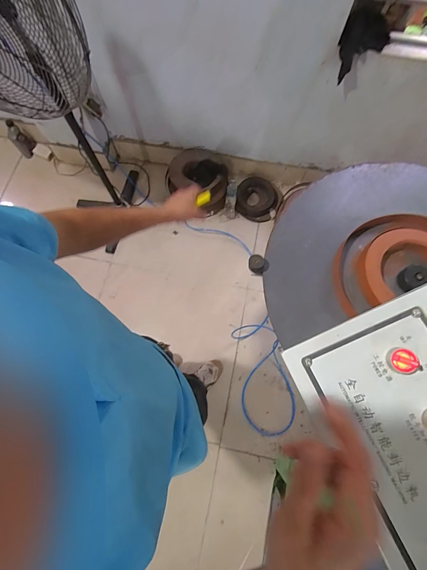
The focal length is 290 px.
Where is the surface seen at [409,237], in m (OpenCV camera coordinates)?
(0.489, -0.117, 0.711)

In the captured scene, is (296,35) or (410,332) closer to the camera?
(410,332)

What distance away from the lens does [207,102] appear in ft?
4.845

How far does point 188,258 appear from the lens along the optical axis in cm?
169.9

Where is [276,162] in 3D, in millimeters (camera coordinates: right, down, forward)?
(373, -723, 1694)

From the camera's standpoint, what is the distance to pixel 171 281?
1.656 metres

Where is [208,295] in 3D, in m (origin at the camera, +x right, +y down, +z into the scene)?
(-0.027, 0.059, 1.632)

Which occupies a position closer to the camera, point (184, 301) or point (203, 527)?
point (203, 527)

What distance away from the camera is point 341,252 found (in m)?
0.749

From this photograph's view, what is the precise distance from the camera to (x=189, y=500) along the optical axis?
131.8 cm

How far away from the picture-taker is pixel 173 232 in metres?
1.727

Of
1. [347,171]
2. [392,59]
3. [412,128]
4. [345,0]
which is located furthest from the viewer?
[412,128]

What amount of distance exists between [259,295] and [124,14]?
4.611 feet

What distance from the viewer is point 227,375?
149.0 cm

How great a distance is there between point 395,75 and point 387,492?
1.449m

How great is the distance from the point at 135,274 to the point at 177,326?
1.305 feet

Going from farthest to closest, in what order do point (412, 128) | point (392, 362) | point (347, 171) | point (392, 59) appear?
point (412, 128) → point (392, 59) → point (347, 171) → point (392, 362)

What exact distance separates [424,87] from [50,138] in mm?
1947

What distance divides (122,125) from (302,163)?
1092 millimetres

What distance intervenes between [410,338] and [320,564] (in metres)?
0.242

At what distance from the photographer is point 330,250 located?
0.750 meters

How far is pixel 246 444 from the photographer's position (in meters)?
1.372

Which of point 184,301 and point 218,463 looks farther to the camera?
point 184,301
